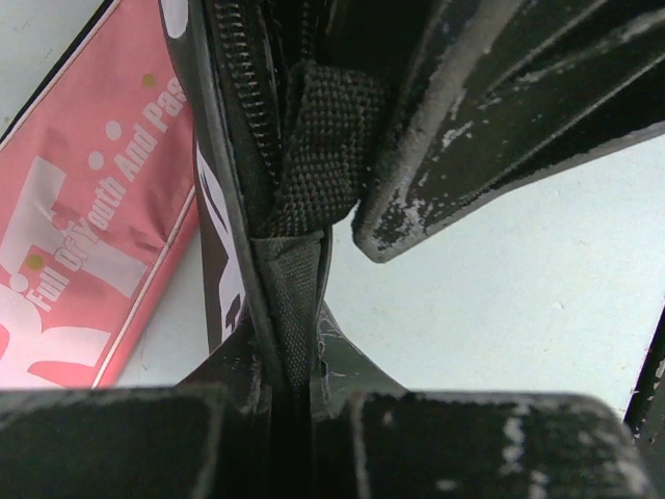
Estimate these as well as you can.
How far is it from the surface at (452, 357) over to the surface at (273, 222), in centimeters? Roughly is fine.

I get 23 centimeters.

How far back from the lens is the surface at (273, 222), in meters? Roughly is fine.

The depth is 0.08 meters.

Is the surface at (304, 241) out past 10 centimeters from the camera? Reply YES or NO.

NO

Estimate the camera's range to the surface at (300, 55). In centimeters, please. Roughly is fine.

It's about 8 centimeters away.

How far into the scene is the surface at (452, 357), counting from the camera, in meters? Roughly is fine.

That's 0.28 meters.

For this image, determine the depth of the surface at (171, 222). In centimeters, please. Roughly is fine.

It's roughly 29 centimeters from the lens.

